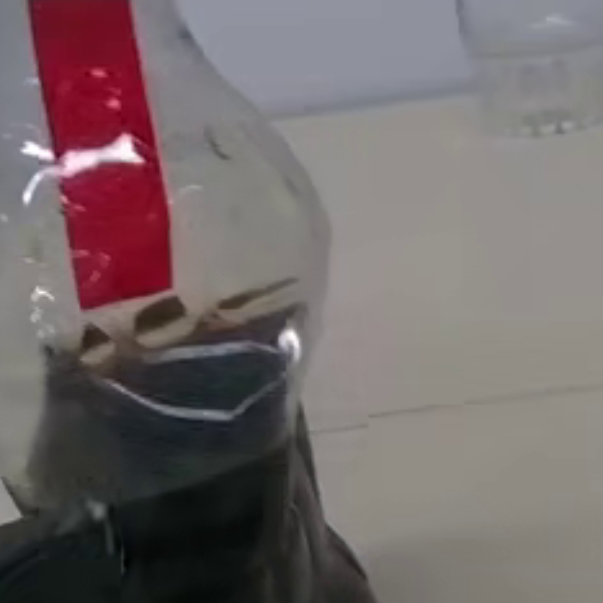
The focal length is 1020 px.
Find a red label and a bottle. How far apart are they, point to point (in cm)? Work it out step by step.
Red label: pixel (106, 163), depth ≈ 11.9 cm
Bottle: pixel (124, 230), depth ≈ 11.9 cm
Difference across the image ≈ 0.8 cm
Depth difference = 11.9 − 11.9 = 0.0 cm
Total distance = √(difference across the image² + depth difference²) = √(0.8² + 0.0²) = 0.8 cm
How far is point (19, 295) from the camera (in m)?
0.121
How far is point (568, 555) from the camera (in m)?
0.225
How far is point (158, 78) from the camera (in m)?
0.122
